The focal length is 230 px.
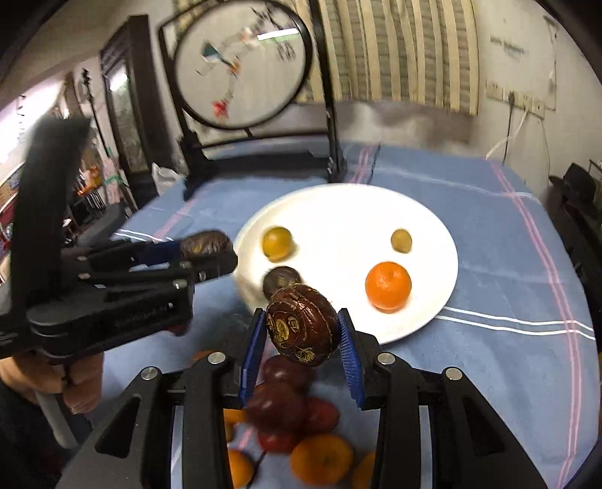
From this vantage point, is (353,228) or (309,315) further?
(353,228)

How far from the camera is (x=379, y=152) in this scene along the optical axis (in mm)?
504

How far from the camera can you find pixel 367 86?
2.442 ft

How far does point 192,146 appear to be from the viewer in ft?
1.52

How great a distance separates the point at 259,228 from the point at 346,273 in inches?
5.09

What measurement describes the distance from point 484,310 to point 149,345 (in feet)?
1.25

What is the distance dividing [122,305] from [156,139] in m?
1.66

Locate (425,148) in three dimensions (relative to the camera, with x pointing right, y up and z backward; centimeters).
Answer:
(56.1, 48.9, -87.0)

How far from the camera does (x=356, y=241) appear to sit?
0.952 feet

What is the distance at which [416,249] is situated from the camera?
0.26 meters

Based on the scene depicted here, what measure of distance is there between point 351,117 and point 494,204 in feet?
2.66

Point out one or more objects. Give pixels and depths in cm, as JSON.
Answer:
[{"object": "blue cloth", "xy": [489, 301], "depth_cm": 19.3}]

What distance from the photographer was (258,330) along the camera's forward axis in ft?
0.32

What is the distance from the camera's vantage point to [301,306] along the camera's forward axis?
10.3 centimetres

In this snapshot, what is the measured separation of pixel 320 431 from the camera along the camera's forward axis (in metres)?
0.13

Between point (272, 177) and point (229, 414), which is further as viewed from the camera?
point (272, 177)

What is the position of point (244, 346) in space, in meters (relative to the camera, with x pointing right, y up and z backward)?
(-0.022, -0.035, -0.082)

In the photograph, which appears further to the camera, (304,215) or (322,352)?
(304,215)
